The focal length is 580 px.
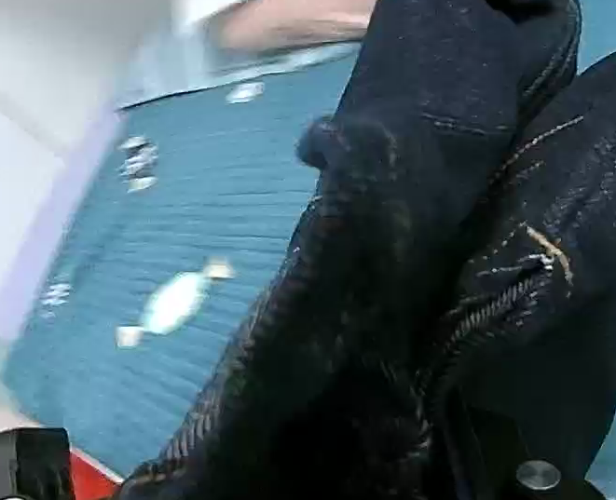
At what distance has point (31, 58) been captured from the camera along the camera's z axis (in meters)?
0.83

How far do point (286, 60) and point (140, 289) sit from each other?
361mm

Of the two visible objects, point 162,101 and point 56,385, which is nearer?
point 56,385

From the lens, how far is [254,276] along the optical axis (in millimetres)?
579

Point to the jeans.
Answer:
(445, 211)

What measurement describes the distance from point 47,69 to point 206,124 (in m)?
0.31

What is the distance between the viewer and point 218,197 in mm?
698

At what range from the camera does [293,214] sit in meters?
0.59

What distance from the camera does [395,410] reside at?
93mm

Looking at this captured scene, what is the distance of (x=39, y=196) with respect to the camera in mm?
854

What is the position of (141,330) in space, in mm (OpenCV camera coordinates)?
(-197, 95, 655)

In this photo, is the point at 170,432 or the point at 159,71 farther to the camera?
the point at 159,71

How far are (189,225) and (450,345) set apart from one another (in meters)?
0.63

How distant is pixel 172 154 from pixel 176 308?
0.29 meters

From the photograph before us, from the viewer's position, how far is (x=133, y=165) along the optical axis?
90.1 cm

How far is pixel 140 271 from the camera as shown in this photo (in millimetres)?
722

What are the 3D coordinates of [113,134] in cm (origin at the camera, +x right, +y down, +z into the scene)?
(-34.1, -19.7, 94.7)
